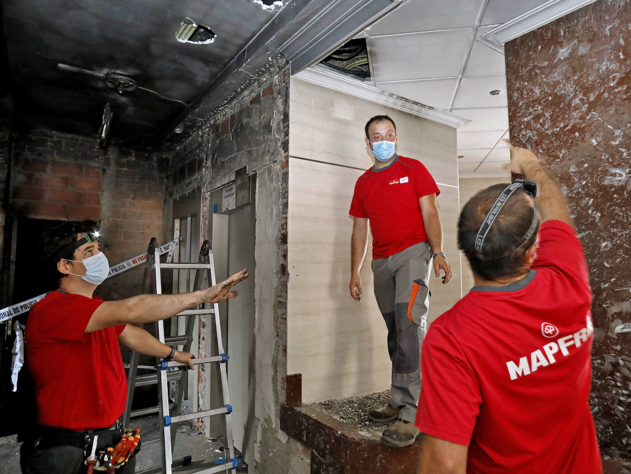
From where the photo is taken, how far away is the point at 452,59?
94.5 inches

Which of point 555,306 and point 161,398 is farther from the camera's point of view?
point 161,398

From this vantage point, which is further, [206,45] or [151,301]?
[206,45]

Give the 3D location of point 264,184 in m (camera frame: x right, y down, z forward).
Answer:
(-0.34, -0.36, 2.71)

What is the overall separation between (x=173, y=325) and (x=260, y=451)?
2.09 m

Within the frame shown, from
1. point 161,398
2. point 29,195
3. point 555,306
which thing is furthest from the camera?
point 29,195

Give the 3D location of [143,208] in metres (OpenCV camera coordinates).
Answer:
(-1.90, -0.31, 4.48)

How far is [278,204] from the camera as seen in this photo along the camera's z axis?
253 cm

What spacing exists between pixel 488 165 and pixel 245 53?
378 centimetres

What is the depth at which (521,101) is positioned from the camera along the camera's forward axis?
2013mm

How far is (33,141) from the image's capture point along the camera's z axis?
3976mm

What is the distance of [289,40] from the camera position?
7.61 feet

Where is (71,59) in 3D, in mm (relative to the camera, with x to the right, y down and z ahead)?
(-1633, -1185, 2729)

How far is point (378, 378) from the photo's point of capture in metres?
2.72

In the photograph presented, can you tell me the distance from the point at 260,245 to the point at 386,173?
39.7 inches

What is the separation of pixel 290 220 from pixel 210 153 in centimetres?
152

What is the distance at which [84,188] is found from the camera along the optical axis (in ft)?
13.7

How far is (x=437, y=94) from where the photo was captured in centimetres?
288

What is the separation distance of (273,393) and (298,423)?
312 mm

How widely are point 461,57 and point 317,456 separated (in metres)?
2.39

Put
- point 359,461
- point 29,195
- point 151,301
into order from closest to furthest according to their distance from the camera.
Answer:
point 151,301 → point 359,461 → point 29,195

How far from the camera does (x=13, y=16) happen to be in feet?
7.40

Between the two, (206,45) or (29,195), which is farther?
(29,195)
